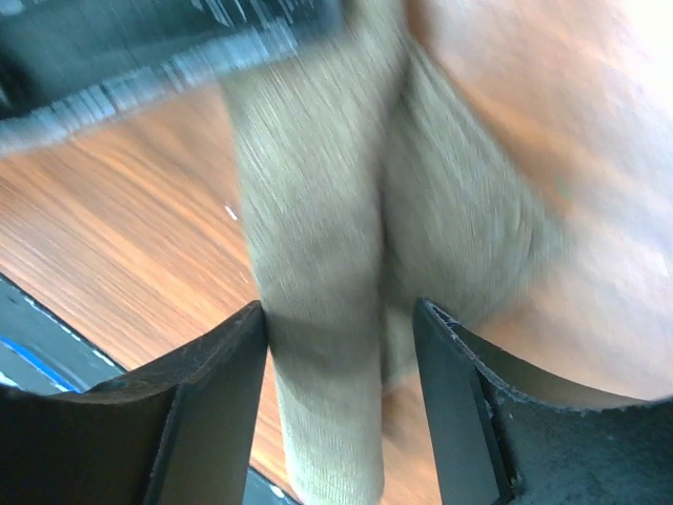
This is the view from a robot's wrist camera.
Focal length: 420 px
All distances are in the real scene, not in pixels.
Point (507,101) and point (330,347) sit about 9.3 centimeters from each other.
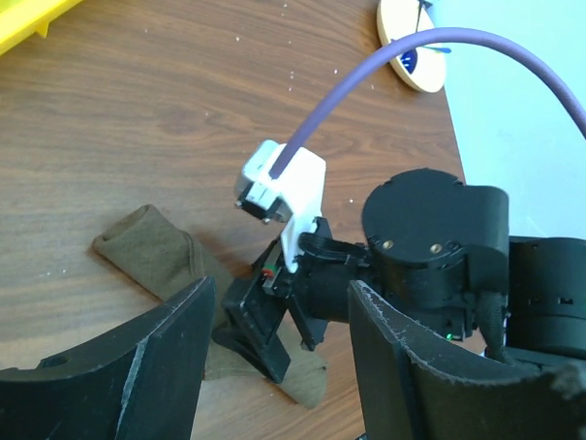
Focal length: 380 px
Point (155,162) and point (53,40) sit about 12.3 centimeters from each other.
